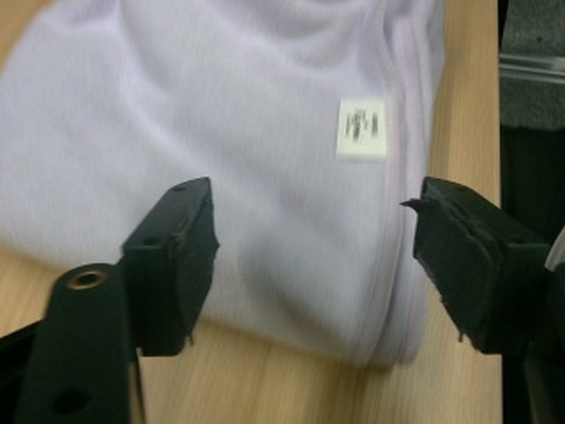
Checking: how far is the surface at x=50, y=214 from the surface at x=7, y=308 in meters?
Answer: about 0.043 m
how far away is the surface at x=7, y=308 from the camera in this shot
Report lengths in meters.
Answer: about 0.165 m
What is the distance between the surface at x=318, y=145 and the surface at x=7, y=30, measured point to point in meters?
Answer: about 0.233 m
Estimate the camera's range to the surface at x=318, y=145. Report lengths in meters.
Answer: about 0.169 m
